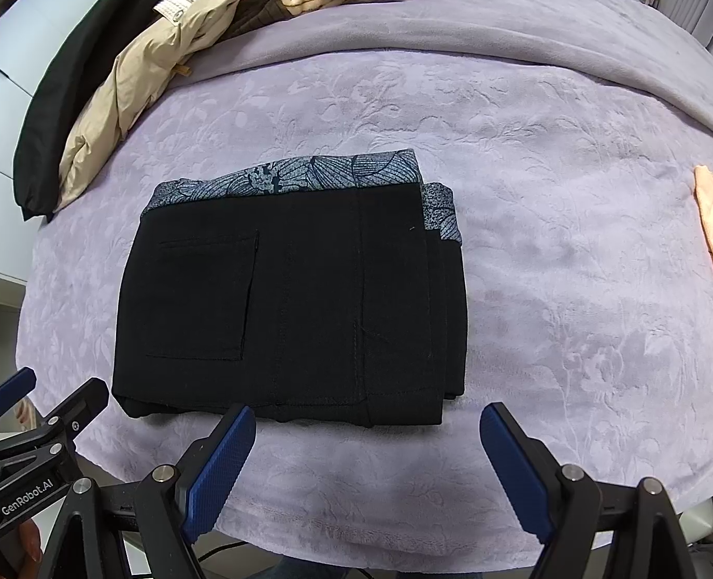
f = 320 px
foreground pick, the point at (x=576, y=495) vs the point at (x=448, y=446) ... point at (x=576, y=495)
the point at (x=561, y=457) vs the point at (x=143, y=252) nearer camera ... point at (x=561, y=457)
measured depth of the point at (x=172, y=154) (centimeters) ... 35
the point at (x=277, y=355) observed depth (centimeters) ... 20
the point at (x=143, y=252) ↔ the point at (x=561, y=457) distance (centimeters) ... 41
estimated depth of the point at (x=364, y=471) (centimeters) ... 22
